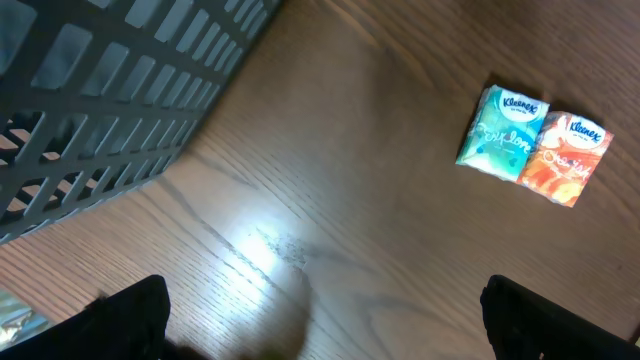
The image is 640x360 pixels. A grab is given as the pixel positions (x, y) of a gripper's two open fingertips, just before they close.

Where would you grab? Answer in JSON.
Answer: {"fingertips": [[497, 187], [528, 94]]}

